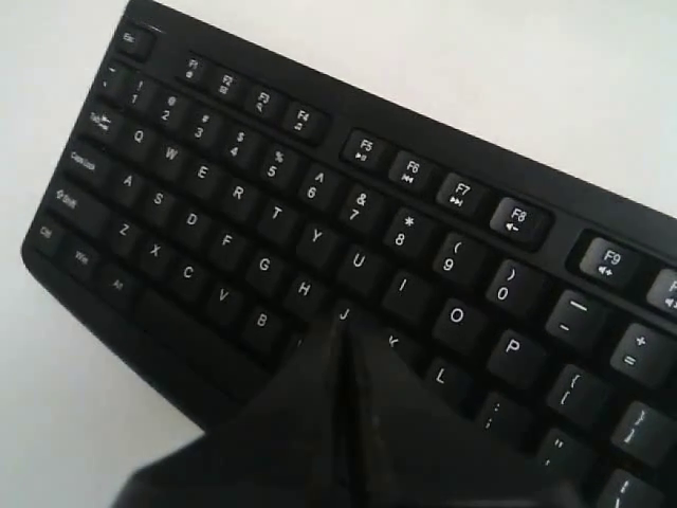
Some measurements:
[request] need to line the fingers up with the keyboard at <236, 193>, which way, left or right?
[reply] left
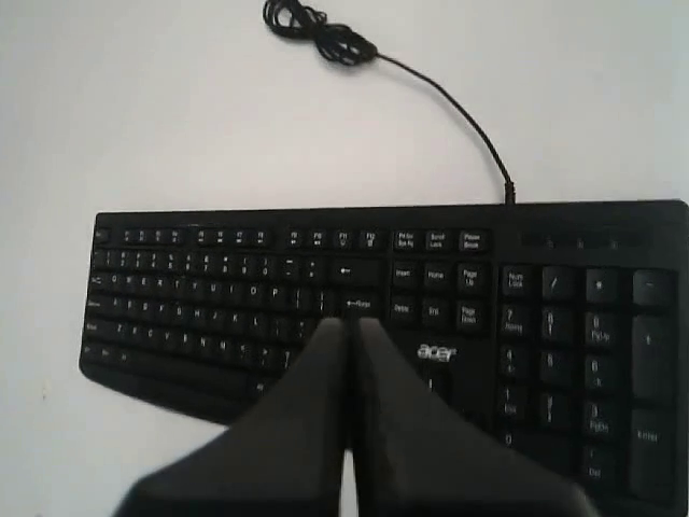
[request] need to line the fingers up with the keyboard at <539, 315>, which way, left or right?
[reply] right
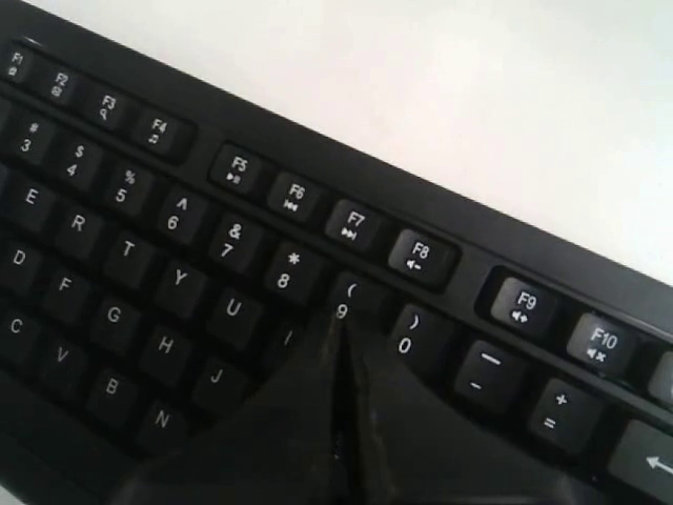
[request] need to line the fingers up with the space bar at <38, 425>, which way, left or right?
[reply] left
